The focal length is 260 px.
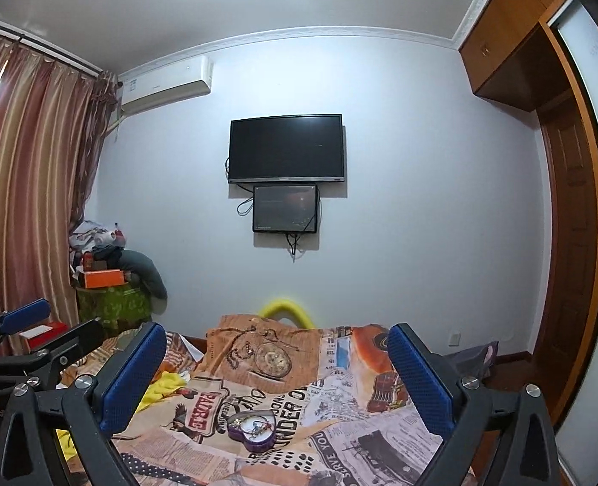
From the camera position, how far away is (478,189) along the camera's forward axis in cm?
148.3

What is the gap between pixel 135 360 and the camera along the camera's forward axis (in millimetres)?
80

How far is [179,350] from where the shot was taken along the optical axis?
41.95 inches

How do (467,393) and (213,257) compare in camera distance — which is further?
(213,257)

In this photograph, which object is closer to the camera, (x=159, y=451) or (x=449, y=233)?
(x=159, y=451)

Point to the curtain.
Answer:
[6,162]

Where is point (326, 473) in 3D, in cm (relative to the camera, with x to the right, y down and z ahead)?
(5.4, 35.4, 28.8)

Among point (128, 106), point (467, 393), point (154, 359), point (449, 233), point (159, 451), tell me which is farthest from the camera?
point (128, 106)

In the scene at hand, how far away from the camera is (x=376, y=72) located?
153.0 cm

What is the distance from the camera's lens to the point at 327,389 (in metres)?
0.59

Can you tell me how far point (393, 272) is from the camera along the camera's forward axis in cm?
158.5

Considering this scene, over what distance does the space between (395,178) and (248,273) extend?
44.65 inches

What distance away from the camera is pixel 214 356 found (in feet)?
2.55

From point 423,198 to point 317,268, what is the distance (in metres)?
0.83

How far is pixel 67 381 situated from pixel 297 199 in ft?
4.92

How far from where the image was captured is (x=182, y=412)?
0.44m

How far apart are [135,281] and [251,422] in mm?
1524

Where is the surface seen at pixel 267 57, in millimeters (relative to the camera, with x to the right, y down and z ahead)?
(-202, -1405, 1615)
